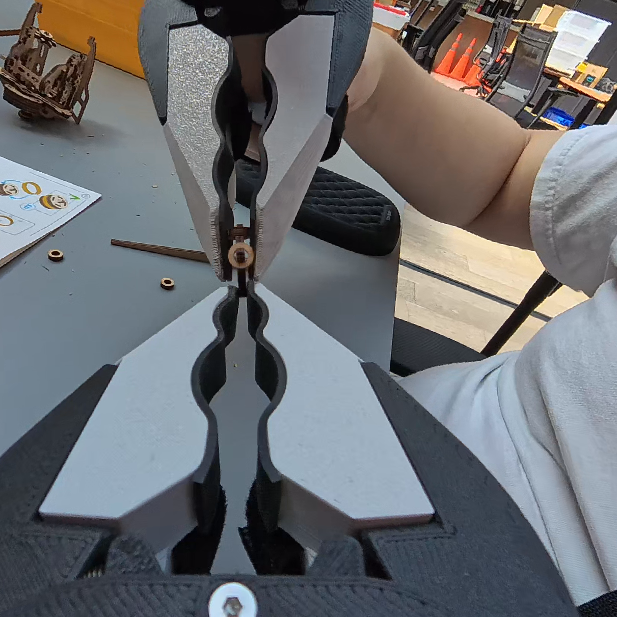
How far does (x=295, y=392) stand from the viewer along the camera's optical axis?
0.287ft

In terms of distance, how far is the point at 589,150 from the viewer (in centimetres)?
33.0

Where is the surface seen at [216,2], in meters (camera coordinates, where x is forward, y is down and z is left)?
(0.163, -0.121, 0.038)

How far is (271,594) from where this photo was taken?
50mm

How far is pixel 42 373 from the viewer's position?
183mm

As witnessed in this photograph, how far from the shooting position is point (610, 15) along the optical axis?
5.166 meters

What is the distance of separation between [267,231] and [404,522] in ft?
0.349

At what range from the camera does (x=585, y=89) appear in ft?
12.594

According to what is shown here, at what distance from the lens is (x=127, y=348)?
21.4cm

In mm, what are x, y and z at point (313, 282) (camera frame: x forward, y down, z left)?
(329, -20, 0)

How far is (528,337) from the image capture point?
6.346 ft

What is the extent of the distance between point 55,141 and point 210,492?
0.401 m

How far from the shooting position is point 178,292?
263 millimetres

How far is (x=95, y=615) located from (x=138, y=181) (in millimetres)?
366

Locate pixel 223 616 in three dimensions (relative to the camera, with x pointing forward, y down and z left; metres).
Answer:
(0.050, 0.039, 0.011)
